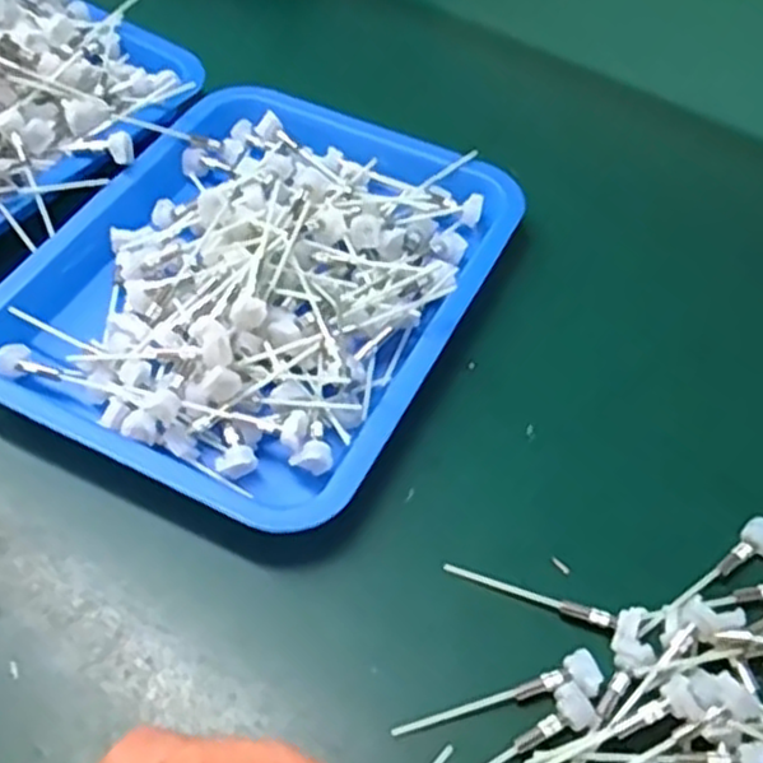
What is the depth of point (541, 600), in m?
0.39
